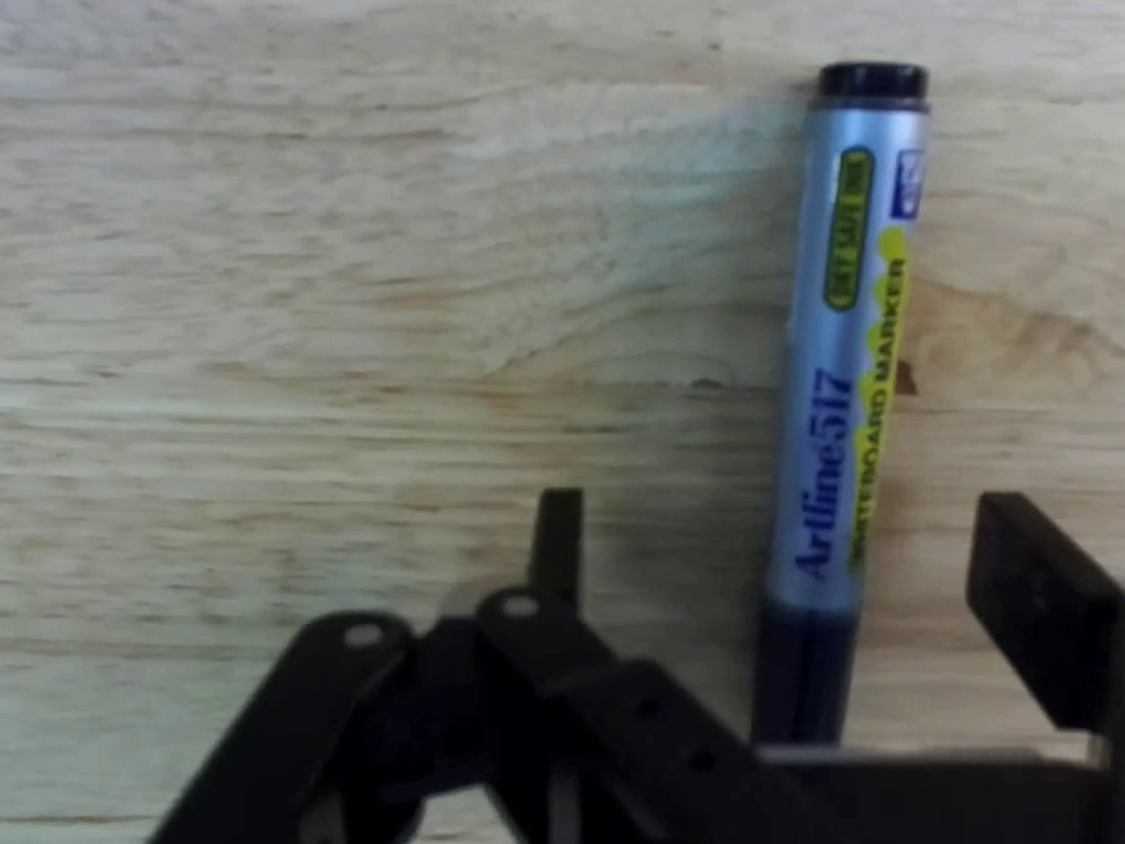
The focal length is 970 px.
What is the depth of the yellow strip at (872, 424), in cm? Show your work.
True span ≈ 5.8 cm
Edges: (854, 572), (898, 226)
Span in pixels = √((898 − 854)² + (572 − 226)²) = 349 px
Depth = focal length × true span ÷ span in pixels = 970 × 5.8 ÷ 349 = 16.1 cm
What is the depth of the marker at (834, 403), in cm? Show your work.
True span ≈ 1.7 cm
Edges: (783, 399), (889, 409)
Span in pixels = √((889 − 783)² + (409 − 399)²) = 106 px
Depth = focal length × true span ÷ span in pixels = 970 × 1.7 ÷ 106 = 15.6 cm
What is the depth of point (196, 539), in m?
0.18
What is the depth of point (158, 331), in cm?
17.1
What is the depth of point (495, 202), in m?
0.16
